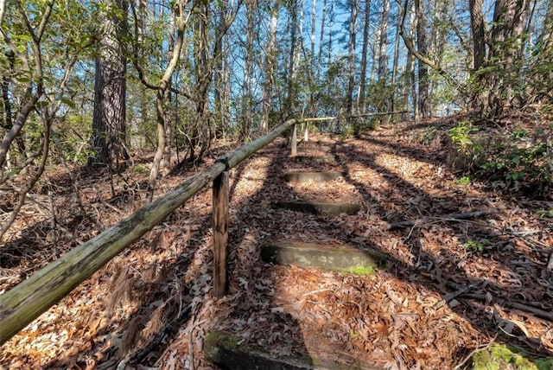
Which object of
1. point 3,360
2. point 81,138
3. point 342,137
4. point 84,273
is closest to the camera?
point 84,273

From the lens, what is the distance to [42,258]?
9.52 feet

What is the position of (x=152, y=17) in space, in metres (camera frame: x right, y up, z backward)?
(-2.03, 2.73, -4.37)

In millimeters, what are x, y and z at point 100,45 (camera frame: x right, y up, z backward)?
(-1752, 1390, -2662)

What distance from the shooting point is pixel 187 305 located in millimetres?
2100

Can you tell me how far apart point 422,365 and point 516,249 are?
5.16ft

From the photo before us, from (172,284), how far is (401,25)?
598 centimetres

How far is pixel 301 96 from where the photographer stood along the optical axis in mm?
8000

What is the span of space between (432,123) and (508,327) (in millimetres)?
5956

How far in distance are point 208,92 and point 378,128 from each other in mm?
5957

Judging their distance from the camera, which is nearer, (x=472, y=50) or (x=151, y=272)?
(x=151, y=272)

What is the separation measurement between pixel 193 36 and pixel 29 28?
3.06 m

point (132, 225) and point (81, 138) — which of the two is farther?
point (81, 138)

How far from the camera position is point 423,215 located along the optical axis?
3018 millimetres

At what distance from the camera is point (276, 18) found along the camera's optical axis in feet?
26.6

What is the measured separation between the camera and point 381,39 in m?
13.8

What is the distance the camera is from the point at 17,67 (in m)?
2.55

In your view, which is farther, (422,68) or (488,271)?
(422,68)

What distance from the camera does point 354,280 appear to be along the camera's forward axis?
227 cm

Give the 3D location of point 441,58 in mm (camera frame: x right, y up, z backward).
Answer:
(3828, 2944, -6215)

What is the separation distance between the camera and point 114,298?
2.24 m

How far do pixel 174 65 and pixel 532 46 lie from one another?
501 cm

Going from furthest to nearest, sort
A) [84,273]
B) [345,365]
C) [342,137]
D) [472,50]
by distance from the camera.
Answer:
[342,137], [472,50], [345,365], [84,273]
